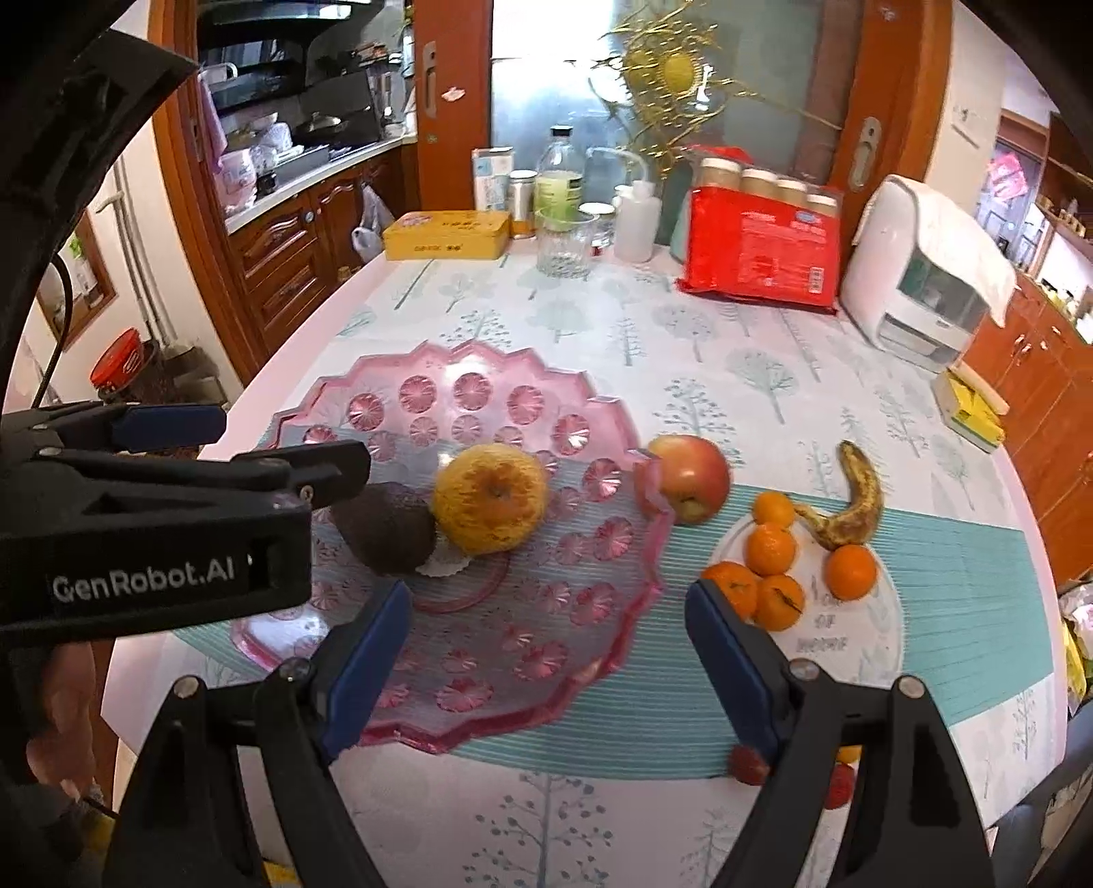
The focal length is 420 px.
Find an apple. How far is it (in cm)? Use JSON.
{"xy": [696, 476], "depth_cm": 26.2}
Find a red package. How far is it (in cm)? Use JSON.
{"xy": [757, 248], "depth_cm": 46.3}
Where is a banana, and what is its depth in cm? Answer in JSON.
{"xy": [852, 525], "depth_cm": 27.6}
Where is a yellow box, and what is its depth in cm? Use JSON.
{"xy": [438, 232], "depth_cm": 52.6}
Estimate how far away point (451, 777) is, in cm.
18.9
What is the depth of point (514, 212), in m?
0.580
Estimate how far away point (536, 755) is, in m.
0.201
